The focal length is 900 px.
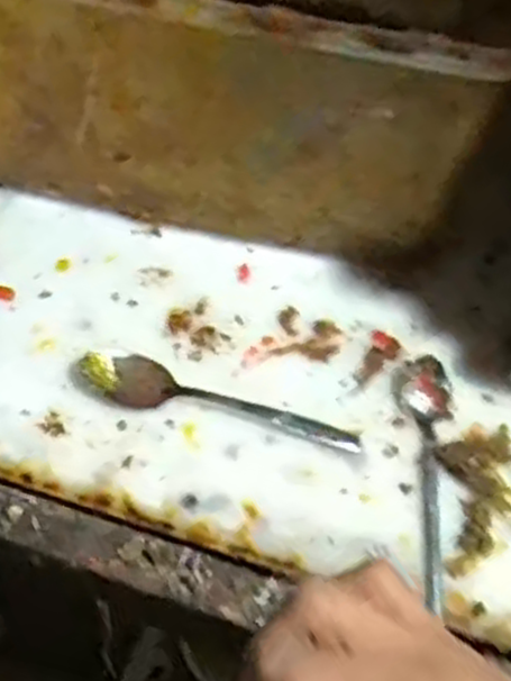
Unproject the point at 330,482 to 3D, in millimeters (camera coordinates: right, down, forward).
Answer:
(44, 83, 534)

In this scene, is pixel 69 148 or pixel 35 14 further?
pixel 69 148

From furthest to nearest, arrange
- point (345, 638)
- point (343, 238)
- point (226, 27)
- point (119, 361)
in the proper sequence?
point (343, 238) → point (119, 361) → point (226, 27) → point (345, 638)

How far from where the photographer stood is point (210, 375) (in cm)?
57.0

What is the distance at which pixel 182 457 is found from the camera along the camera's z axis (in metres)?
0.532

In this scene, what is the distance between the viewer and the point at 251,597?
50.2cm

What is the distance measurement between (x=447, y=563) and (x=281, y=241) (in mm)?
247

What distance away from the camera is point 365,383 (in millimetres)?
583

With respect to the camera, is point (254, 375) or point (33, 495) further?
point (254, 375)

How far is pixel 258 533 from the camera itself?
51.1cm

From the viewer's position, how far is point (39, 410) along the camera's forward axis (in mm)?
538

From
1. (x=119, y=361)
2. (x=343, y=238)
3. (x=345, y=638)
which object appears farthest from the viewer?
(x=343, y=238)

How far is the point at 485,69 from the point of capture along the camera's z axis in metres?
0.485

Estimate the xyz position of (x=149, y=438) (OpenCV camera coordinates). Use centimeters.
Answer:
(-6.3, 5.9, 53.6)

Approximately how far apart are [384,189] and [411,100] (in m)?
0.073

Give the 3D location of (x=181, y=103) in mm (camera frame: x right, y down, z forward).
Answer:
(-46, -148, 555)

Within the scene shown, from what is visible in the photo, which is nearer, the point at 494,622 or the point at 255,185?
the point at 494,622

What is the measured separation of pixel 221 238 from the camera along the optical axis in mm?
641

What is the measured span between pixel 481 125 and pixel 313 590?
34.4 centimetres

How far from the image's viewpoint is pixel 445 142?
21.14 inches

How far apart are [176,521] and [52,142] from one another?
10.55 inches

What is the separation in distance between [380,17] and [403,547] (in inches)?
17.94

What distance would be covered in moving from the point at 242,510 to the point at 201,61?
26.3 centimetres
